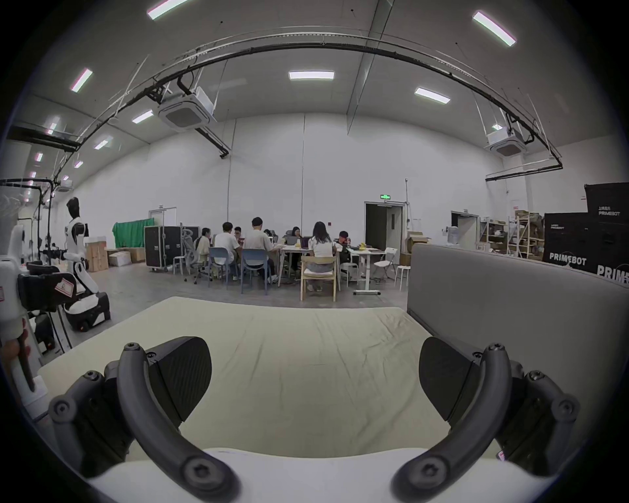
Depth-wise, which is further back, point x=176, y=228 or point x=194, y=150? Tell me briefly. Looks like point x=194, y=150.
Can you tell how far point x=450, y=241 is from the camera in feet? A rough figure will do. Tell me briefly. Around 13 ft.
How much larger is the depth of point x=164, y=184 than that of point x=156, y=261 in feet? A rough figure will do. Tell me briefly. 6 ft farther.
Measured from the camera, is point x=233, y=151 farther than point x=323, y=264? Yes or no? Yes
